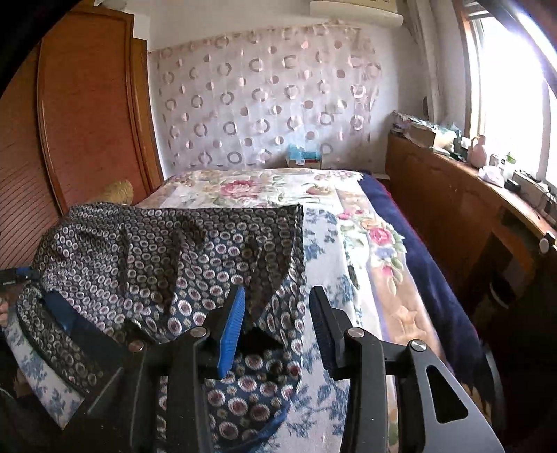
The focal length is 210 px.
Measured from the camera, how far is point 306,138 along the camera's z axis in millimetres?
1945

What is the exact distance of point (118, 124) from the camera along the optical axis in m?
0.923

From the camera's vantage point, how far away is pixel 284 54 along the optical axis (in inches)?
57.52

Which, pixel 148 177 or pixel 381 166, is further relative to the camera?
pixel 381 166

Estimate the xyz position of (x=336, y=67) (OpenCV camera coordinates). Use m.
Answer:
(0.557, -1.584, 1.473)

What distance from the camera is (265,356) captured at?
0.226m

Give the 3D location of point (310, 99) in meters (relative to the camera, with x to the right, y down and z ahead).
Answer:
(0.318, -1.305, 1.716)

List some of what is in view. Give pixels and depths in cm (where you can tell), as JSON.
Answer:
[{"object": "floral cover", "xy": [348, 223], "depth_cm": 93.8}, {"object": "wooden wardrobe", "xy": [91, 115]}, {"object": "cluttered wooden sideboard", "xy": [453, 195], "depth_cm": 97.8}]

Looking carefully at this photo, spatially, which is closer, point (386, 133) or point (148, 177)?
point (148, 177)

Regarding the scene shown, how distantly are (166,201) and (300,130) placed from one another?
1427mm

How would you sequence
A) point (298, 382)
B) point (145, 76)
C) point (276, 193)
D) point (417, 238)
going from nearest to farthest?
1. point (298, 382)
2. point (417, 238)
3. point (276, 193)
4. point (145, 76)

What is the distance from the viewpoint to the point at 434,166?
1.131m

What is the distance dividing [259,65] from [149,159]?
1.315m

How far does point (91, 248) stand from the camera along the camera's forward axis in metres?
0.378

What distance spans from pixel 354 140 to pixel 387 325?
1885 millimetres

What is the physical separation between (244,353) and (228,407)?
0.235ft

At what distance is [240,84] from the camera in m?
1.667

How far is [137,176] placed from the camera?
47.14 inches
